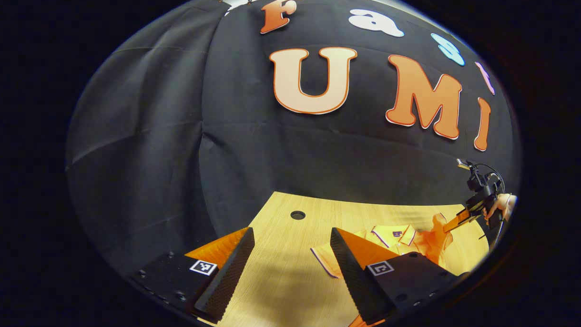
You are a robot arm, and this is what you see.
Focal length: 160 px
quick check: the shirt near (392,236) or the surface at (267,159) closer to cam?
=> shirt near (392,236)
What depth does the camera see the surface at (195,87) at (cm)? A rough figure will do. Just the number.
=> 50
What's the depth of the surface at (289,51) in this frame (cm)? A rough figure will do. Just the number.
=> 48
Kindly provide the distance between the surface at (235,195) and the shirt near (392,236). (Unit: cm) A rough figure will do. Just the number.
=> 74
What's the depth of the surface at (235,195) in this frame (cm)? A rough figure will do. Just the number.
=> 72
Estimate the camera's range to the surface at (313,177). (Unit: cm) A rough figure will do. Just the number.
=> 70
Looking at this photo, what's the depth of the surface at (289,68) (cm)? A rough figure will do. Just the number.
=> 53
